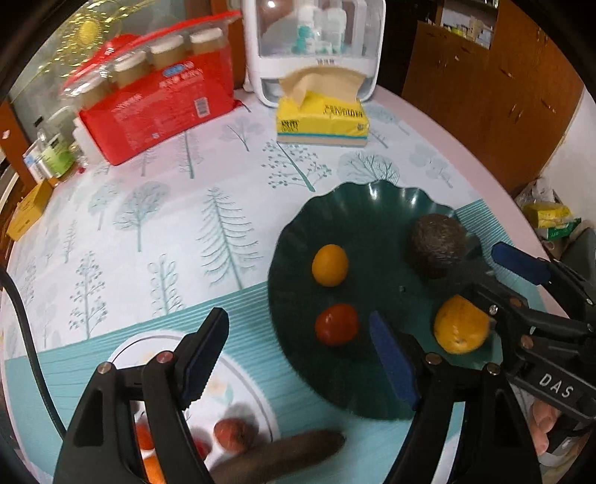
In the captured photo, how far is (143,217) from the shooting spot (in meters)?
0.25

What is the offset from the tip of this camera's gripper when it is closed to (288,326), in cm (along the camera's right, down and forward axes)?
(-0.6, 2.3, 4.1)

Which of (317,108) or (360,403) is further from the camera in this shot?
(317,108)

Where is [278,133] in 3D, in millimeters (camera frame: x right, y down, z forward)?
(-27, -174, 303)

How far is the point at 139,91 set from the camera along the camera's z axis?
9.05 inches

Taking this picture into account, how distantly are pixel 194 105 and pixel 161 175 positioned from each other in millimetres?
149

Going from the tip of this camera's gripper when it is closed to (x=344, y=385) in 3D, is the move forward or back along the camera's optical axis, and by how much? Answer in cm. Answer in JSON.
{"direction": "forward", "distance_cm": 2.1}

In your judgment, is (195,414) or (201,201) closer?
(195,414)

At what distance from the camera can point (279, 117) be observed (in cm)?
28.2

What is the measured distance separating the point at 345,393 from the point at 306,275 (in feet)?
0.35

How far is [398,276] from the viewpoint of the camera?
0.683 ft

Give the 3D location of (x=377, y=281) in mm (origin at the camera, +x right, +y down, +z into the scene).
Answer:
(77, 28, 207)

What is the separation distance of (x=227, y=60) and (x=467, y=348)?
520 mm

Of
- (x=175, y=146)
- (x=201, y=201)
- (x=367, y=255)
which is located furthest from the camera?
(x=175, y=146)

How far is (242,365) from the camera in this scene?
0.17 meters

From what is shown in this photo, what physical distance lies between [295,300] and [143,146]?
39.4 cm

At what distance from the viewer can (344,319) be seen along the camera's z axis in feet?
0.54

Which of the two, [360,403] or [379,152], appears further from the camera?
[379,152]

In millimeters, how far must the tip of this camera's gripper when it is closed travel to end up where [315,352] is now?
58

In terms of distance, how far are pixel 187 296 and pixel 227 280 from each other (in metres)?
0.04

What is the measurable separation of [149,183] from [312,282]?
0.28 meters

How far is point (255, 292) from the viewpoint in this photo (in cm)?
20.8

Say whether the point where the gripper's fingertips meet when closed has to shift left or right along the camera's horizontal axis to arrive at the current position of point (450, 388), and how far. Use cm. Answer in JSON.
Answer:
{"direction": "right", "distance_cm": 5.2}

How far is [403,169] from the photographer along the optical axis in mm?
296

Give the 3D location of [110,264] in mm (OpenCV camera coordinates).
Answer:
(-235, 16, 219)

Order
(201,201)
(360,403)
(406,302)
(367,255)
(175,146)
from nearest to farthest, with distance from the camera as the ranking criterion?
(360,403)
(406,302)
(367,255)
(201,201)
(175,146)

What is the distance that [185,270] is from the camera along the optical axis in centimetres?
21.8
